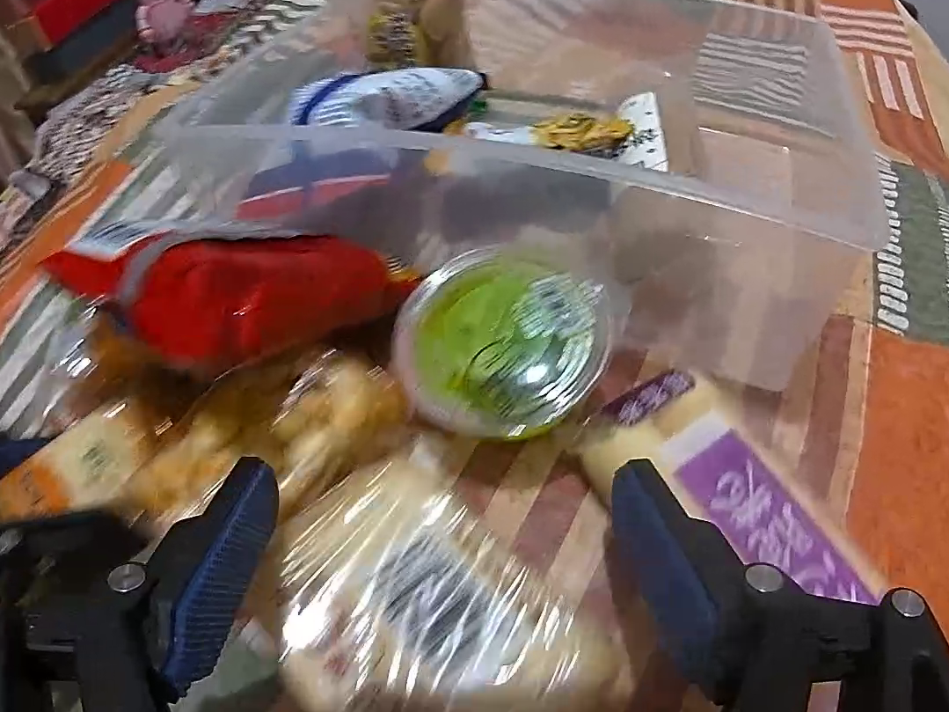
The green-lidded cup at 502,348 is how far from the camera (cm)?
14
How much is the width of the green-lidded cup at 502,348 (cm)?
6
